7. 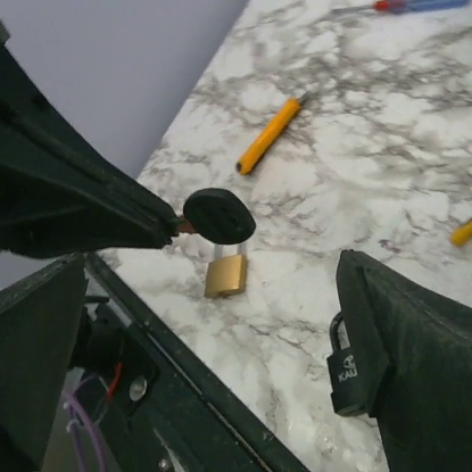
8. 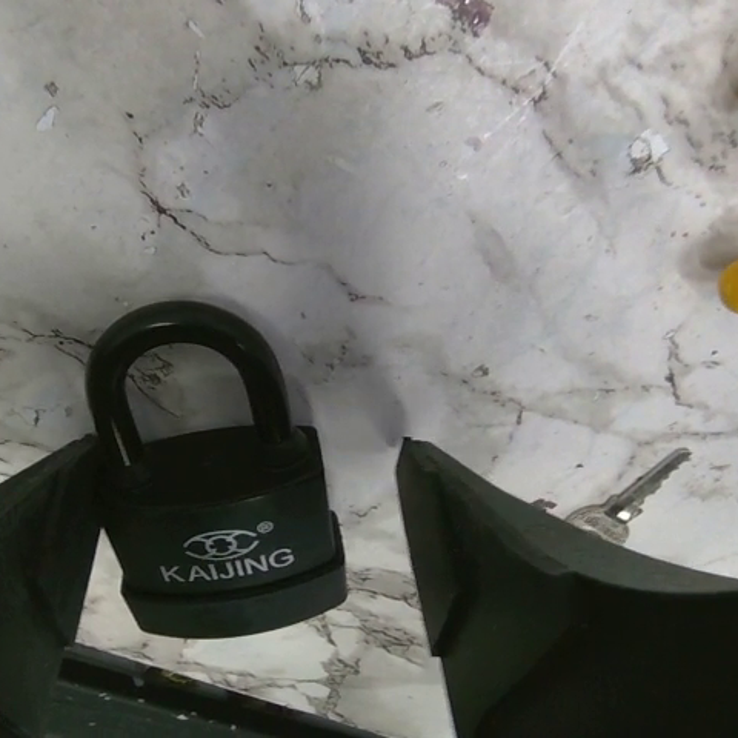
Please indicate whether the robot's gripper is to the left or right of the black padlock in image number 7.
Left.
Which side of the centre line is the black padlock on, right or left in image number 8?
Left.
